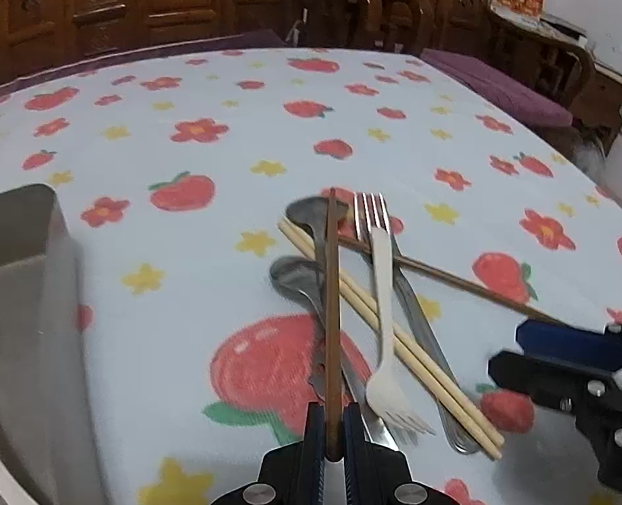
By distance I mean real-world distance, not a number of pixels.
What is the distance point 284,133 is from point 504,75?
1184mm

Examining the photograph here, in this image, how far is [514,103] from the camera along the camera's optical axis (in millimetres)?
950

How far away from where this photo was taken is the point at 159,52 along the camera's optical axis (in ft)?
3.197

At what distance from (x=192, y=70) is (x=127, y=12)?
2.508ft

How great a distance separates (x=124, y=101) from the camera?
425 millimetres

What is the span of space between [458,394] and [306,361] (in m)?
0.078

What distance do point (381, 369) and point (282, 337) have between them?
0.174 ft

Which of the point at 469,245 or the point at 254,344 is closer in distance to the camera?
the point at 254,344

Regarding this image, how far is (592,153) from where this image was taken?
143.0 centimetres

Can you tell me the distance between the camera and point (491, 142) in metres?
0.445

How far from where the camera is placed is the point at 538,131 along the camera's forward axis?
3.356ft

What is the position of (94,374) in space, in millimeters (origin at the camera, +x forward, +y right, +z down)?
(175, -109, 57)

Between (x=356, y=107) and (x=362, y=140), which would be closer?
(x=362, y=140)

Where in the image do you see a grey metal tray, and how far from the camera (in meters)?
[64, 288], 0.178 meters

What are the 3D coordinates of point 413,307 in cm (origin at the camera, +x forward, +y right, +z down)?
(22.9, 6.0, 3.2)

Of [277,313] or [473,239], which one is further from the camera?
[473,239]

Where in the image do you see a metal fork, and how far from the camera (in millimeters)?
[374,209], 288 millimeters

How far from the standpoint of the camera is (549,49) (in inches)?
43.50

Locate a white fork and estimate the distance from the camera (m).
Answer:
(383,328), 0.213 m

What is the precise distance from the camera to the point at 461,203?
1.069 ft
